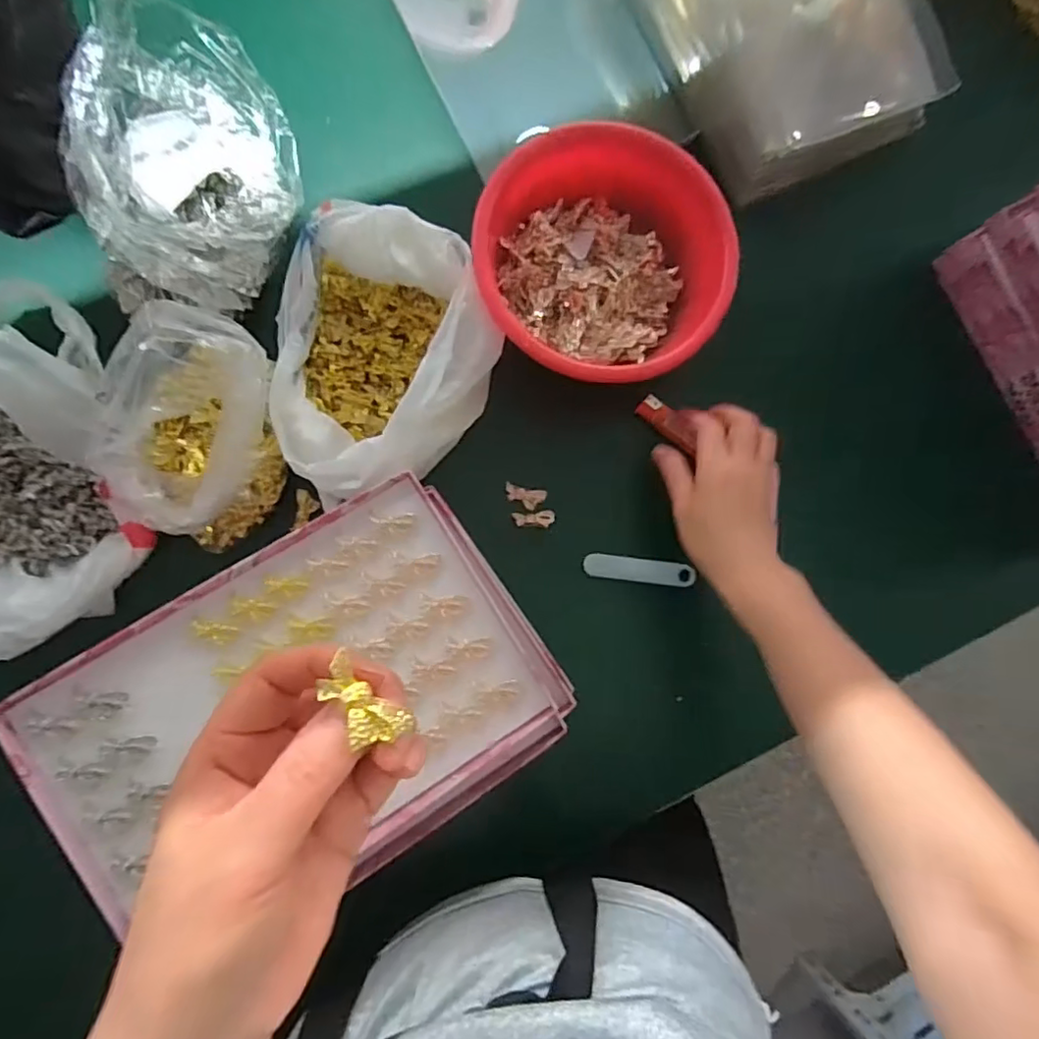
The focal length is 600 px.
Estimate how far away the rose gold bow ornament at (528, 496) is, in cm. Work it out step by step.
Edge pixels: (504, 489), (546, 498)
True size across the line of sight ≈ 3.4 cm
Size in pixels = √((546 − 504)² + (498 − 489)²) = 43 px
Depth = focal length × true size / size in pixels = 600 × 3.4 / 43 = 47.4 cm
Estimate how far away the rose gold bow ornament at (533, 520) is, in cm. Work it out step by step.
Edge pixels: (512, 519), (555, 519)
True size across the line of sight ≈ 3.4 cm
Size in pixels = 555 − 512 = 43 px
Depth = focal length × true size / size in pixels = 600 × 3.4 / 43 = 47.4 cm
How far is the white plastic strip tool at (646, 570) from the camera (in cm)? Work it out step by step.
Edge pixels: (582, 563), (696, 577)
True size across the line of sight ≈ 9.1 cm
Size in pixels = √((696 − 582)² + (577 − 563)²) = 115 px
Depth = focal length × true size / size in pixels = 600 × 9.1 / 115 = 47.5 cm
